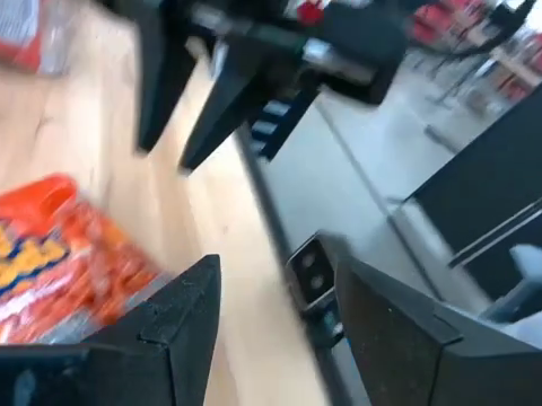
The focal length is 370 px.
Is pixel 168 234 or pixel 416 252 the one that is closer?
pixel 168 234

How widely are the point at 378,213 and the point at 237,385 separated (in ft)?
7.375

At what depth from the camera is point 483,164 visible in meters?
2.207

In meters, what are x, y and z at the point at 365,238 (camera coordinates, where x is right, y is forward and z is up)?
(0.522, 2.080, -0.199)

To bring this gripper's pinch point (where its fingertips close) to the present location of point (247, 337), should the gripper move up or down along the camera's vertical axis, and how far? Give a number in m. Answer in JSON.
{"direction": "down", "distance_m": 0.068}

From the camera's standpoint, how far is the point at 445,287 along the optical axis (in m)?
2.148

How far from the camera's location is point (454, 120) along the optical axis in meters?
4.567

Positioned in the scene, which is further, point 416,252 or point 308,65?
point 416,252

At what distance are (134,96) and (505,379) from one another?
0.375 meters

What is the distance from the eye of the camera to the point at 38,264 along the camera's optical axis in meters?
0.162

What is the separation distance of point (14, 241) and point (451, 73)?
6.154m

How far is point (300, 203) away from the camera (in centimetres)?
199.5

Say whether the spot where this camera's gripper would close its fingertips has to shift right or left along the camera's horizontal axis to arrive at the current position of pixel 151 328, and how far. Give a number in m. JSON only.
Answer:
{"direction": "left", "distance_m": 0.023}

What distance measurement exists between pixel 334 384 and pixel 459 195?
234.1cm

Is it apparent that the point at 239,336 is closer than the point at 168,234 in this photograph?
Yes

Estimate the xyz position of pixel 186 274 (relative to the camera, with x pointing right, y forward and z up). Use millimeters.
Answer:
(-21, 90, -18)

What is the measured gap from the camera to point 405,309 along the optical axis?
0.237 feet

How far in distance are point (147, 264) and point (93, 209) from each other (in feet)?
0.161

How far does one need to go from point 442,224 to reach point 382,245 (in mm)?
527

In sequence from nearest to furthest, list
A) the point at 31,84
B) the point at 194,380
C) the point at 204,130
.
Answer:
the point at 194,380 < the point at 204,130 < the point at 31,84

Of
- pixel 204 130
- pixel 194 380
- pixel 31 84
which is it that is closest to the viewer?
pixel 194 380

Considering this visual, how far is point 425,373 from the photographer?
0.209 feet

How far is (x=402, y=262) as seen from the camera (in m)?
2.110

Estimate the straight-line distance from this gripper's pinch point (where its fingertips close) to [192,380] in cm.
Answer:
4.4

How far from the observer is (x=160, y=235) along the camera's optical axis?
25.9 centimetres

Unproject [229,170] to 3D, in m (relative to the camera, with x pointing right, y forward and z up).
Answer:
(-0.040, 0.354, 0.031)

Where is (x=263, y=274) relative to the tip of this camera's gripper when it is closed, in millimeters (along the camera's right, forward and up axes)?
(-9, 175, -36)
